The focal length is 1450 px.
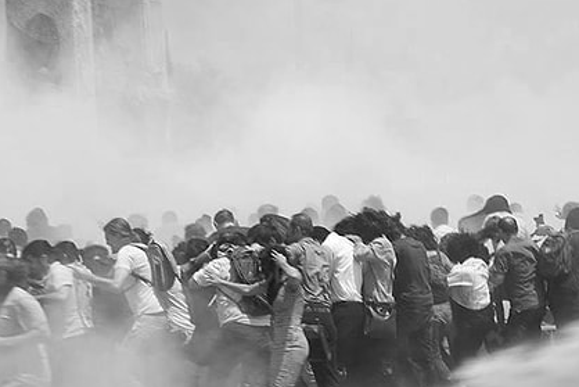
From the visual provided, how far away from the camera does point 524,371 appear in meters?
8.90

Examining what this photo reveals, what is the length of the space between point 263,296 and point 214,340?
0.81 m

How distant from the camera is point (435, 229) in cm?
1211

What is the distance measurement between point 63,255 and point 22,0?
9.48 metres

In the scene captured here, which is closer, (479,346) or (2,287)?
(2,287)

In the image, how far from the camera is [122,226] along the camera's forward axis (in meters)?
9.16

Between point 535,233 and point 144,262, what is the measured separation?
4.06 metres

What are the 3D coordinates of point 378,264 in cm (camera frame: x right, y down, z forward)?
(56, 44, 901)

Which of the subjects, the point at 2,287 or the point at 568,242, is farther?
the point at 568,242

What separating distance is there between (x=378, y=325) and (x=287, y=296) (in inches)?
40.8

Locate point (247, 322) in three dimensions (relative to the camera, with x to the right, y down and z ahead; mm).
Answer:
(-247, 756, 8528)

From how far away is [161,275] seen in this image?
897cm

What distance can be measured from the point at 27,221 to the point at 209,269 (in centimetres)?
785

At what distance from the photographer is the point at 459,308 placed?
9806 mm

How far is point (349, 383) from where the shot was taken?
9.25 meters

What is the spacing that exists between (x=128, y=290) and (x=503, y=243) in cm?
276

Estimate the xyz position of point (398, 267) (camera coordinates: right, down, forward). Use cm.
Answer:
(70, 47, 928)

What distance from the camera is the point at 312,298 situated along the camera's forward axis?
8.83 meters

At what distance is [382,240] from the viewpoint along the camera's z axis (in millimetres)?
9107

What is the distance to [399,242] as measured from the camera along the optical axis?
30.8 ft
